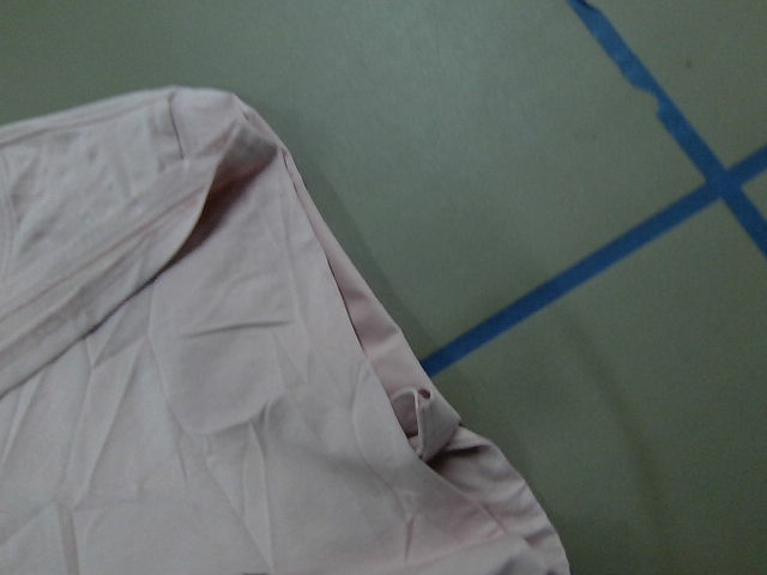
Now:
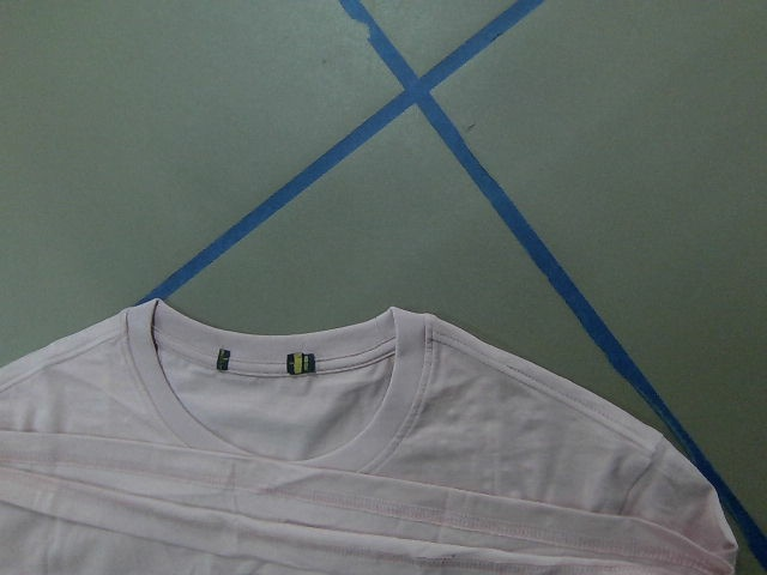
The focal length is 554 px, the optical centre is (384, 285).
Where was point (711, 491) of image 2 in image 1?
out of view
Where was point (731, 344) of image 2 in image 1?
out of view
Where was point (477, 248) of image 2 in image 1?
out of view
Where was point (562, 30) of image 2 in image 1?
out of view
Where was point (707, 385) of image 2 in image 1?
out of view
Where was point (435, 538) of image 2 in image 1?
out of view
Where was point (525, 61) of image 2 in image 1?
out of view
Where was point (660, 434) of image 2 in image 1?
out of view
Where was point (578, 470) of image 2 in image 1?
out of view
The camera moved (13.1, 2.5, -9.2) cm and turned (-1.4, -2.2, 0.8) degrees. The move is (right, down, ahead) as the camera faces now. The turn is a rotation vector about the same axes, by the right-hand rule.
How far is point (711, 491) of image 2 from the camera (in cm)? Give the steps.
Same point in image 1: out of view, so can't triangulate
Depth ~ 27.8 cm
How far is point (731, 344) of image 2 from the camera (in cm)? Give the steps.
Same point in image 1: out of view, so can't triangulate
Depth ~ 28.1 cm
